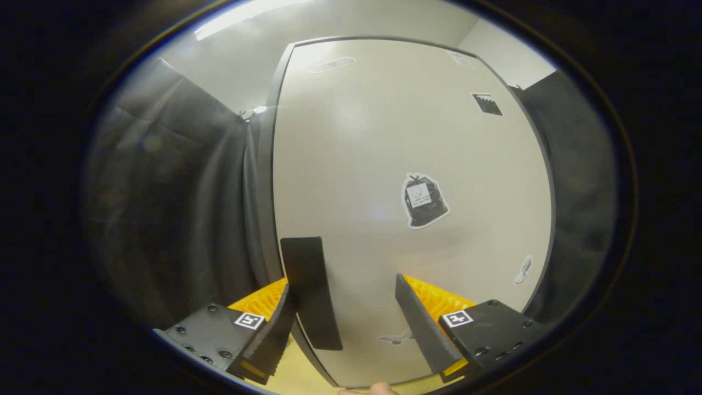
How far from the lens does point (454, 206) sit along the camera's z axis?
0.142 metres

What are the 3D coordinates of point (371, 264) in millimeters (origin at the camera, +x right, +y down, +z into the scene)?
(13, 58, 144)

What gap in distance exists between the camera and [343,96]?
16.6 centimetres

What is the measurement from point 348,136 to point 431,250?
140 millimetres

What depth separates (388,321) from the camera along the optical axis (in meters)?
0.136

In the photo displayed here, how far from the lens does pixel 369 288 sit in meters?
0.142

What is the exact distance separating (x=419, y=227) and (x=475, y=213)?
0.190 ft

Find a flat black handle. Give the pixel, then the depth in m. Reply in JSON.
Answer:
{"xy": [310, 294], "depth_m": 0.109}

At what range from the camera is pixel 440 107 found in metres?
0.153

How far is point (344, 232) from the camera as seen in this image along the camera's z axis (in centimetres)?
15.0

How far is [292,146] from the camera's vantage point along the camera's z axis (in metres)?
0.164

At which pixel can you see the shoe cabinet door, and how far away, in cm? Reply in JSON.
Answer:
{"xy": [384, 142], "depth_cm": 15.5}

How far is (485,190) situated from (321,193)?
0.155m

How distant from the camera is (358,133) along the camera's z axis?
0.519ft

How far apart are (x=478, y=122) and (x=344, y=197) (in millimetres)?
179

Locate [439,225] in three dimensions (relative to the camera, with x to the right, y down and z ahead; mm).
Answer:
(71, 21, 142)
